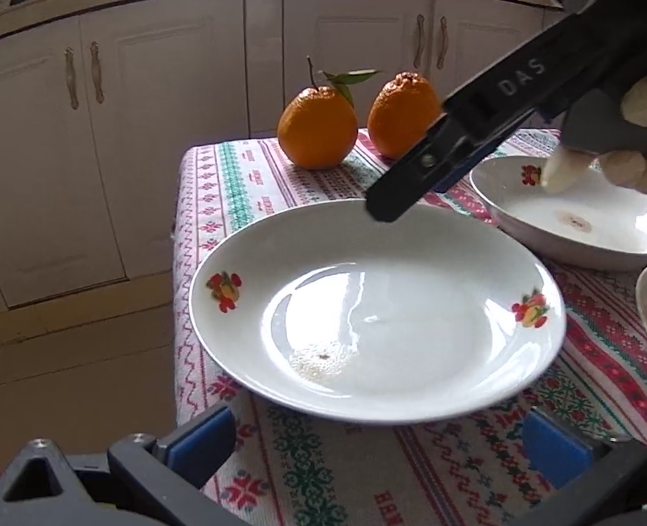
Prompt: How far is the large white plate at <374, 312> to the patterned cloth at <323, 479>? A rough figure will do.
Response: Looks like 10 cm.

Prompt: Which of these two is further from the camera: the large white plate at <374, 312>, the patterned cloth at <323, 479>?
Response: The large white plate is more distant.

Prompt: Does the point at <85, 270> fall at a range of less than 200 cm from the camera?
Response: yes

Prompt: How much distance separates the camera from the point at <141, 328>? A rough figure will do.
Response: It's roughly 113 cm from the lens.

